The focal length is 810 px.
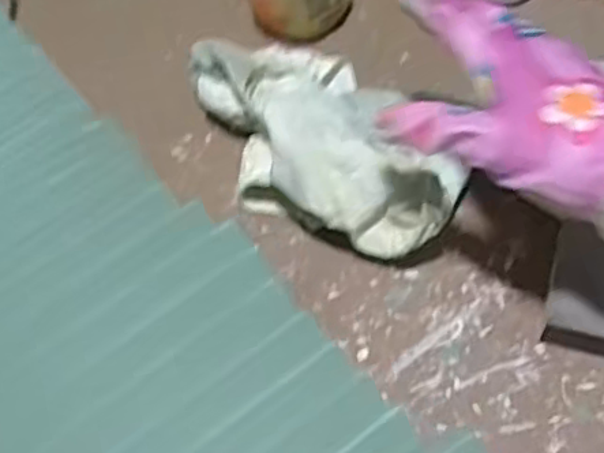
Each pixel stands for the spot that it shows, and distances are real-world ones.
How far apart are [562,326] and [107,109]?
323mm

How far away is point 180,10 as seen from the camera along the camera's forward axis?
0.588 m

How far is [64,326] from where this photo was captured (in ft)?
1.146

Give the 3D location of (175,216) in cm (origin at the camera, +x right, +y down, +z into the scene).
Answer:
(-5.8, -0.5, 37.5)

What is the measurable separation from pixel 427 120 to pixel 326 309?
13.4cm

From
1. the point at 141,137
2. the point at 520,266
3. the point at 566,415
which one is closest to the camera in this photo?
the point at 566,415

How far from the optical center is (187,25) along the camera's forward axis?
0.577 m

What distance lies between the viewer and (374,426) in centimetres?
31.3

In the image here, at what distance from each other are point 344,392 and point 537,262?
18.9 cm

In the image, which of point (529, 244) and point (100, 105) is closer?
point (529, 244)

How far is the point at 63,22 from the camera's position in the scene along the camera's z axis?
0.593 m

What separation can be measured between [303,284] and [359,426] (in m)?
0.162

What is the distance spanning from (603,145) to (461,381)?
6.15 inches

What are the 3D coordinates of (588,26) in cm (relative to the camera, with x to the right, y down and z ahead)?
(20.5, -14.3, 57.4)

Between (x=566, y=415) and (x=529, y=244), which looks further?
(x=529, y=244)

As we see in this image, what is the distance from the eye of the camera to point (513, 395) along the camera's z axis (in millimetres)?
424

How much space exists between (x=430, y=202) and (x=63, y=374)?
8.24 inches

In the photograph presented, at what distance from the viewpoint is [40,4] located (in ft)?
2.007

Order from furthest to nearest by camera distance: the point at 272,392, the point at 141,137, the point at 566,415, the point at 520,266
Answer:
the point at 141,137 → the point at 520,266 → the point at 566,415 → the point at 272,392

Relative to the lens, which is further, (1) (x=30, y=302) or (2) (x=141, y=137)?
(2) (x=141, y=137)

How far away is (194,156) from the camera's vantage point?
52.8 cm

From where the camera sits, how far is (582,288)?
0.426 meters

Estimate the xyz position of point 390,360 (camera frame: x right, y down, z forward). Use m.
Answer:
(0.048, 0.073, 0.440)
